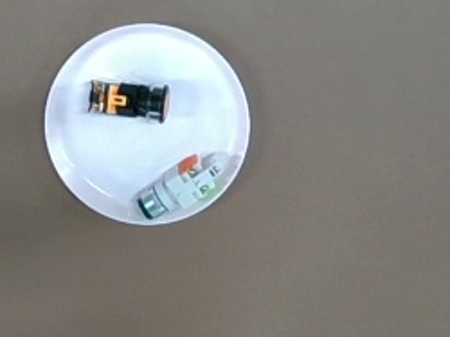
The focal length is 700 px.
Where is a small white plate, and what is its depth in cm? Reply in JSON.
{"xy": [108, 157], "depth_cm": 64.6}
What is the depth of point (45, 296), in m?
0.678
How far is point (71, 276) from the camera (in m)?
0.674
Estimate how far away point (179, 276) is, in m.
0.671
